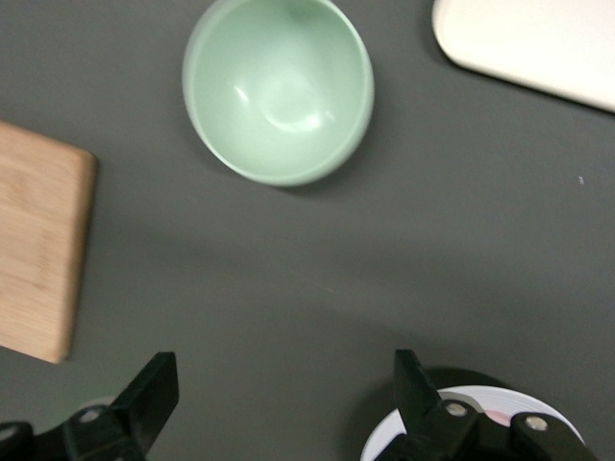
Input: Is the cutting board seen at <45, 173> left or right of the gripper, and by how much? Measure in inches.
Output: From here, 9.3 in to the left.
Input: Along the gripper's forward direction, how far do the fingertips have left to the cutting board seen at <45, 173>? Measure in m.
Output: Something like 0.189 m.
